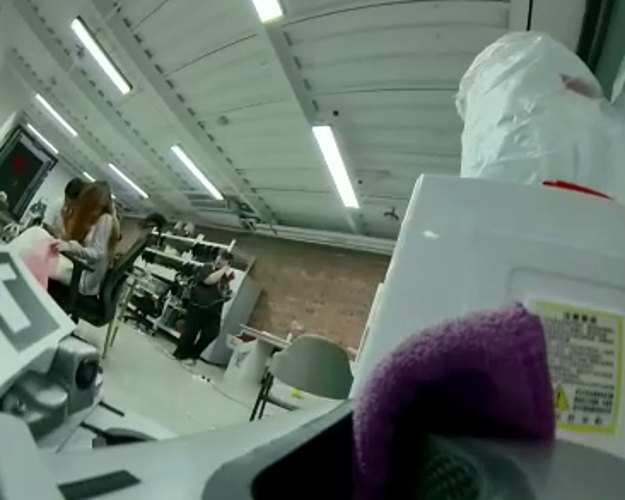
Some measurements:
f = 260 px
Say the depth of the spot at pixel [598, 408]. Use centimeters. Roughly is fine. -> 6cm.
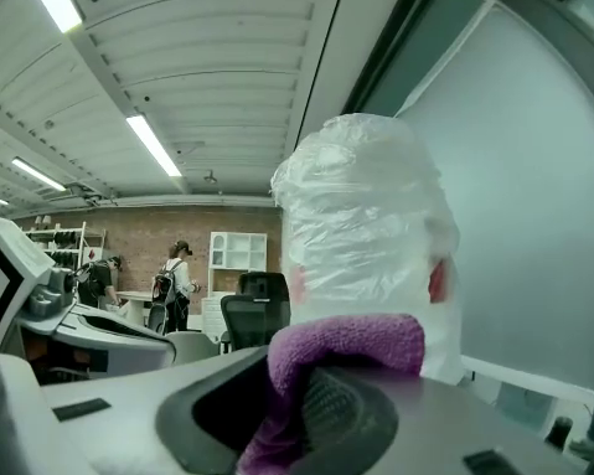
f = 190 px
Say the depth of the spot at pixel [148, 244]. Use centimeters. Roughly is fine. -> 296cm.
